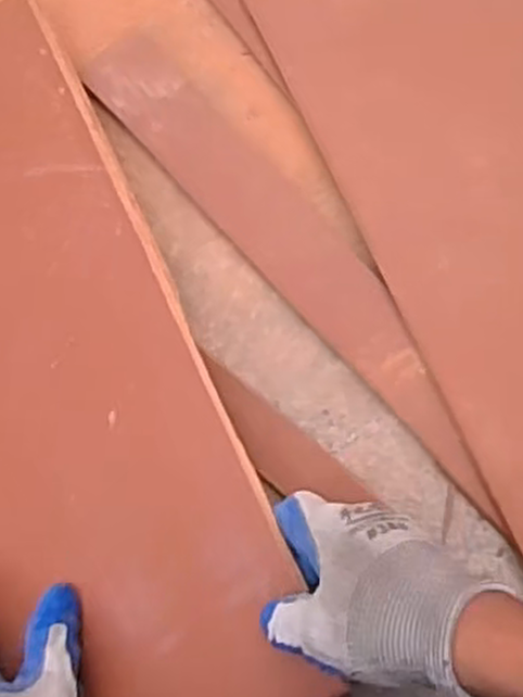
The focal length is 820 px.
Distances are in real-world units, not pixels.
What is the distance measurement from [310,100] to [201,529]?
0.29 m

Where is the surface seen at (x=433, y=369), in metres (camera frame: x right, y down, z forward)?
(0.115, 0.013, 0.545)

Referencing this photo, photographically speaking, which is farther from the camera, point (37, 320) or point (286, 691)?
point (37, 320)

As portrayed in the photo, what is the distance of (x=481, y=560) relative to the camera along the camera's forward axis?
0.56 m

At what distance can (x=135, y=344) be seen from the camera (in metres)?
0.54

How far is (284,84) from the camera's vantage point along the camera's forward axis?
56.1 cm

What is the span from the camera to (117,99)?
0.58 m

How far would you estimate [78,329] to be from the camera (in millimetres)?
548

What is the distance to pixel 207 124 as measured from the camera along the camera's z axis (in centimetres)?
58.3

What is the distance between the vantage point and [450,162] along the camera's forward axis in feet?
1.77

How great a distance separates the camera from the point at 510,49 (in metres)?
0.52

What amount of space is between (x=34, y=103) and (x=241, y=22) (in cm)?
15.2

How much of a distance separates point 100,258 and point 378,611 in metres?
0.28

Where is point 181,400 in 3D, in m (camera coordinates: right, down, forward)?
(-0.046, 0.029, 0.524)

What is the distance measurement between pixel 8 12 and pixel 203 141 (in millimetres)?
161

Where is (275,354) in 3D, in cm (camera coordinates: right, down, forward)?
(1.1, 0.2, 58.0)

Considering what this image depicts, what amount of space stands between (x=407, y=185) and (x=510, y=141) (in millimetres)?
77

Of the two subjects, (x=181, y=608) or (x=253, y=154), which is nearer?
(x=181, y=608)

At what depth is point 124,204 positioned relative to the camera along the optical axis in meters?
0.55

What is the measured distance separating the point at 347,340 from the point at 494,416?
0.363 ft
